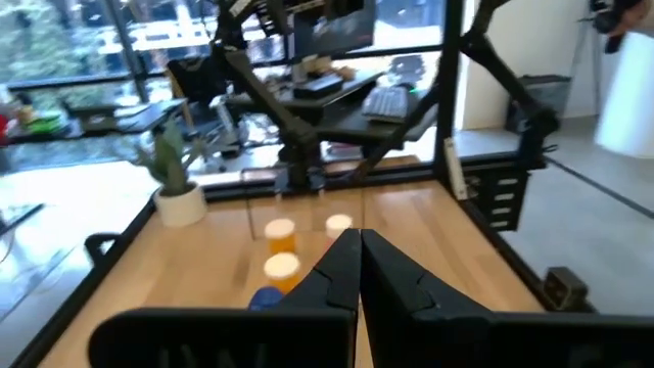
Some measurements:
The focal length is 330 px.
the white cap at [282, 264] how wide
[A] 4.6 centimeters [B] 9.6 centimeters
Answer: A
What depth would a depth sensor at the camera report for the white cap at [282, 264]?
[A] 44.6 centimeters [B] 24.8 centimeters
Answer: A
